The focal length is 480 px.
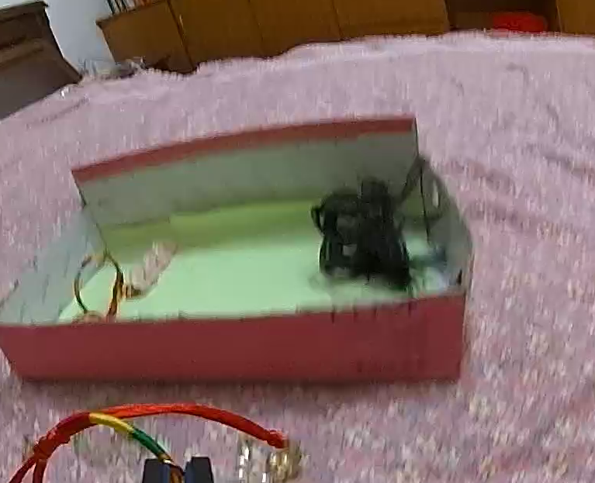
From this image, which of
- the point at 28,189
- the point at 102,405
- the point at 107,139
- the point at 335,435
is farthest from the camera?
the point at 107,139

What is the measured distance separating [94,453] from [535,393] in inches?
8.58

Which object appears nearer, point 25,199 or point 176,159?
point 176,159

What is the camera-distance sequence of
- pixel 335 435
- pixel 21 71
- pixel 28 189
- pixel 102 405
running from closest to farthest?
pixel 335 435, pixel 102 405, pixel 28 189, pixel 21 71

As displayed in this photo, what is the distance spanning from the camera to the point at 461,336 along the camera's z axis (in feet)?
0.66

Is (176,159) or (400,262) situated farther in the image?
(176,159)

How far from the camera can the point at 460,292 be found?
0.632 feet

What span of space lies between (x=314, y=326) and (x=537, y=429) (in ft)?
0.36

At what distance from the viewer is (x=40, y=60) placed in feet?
4.88

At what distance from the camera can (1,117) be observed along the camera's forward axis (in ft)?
4.05

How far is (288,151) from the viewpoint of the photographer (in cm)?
32.8

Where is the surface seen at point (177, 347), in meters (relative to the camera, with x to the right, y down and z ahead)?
(-0.057, 0.050, 0.217)

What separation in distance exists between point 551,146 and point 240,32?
1.93 meters

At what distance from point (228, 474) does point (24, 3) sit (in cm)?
193.1

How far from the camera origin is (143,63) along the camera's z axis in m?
1.89

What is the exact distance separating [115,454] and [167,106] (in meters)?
0.63

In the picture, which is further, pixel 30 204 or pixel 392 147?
pixel 30 204

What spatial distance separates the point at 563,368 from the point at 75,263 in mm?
335

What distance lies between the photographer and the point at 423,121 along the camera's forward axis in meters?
0.45

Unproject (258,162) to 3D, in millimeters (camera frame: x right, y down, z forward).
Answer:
(-25, -56, 335)

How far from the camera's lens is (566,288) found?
0.776ft

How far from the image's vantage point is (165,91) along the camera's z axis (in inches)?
44.64

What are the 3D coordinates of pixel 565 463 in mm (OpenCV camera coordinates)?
(115, 78, 158)
